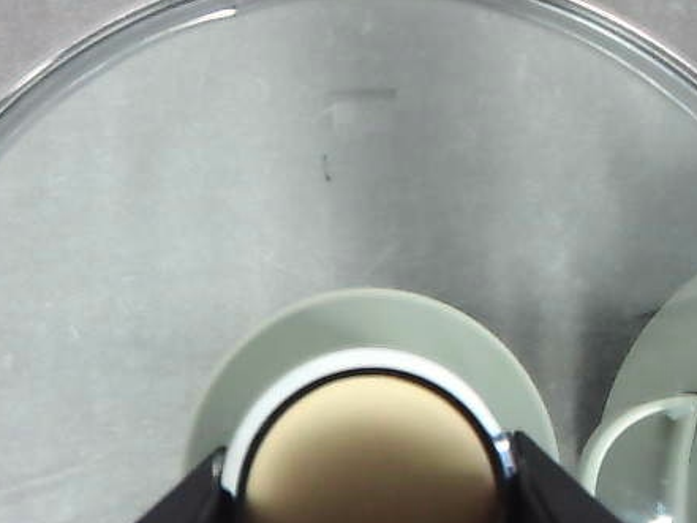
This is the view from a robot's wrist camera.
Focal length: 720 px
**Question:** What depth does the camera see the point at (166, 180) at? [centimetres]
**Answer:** 39.6 centimetres

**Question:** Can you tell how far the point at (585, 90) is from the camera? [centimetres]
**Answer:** 38.9 centimetres

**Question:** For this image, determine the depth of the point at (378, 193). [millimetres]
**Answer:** 387 millimetres

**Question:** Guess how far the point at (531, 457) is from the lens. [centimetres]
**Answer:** 10.3 centimetres

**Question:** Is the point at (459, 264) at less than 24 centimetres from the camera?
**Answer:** no

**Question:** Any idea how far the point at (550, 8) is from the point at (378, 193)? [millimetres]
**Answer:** 226 millimetres

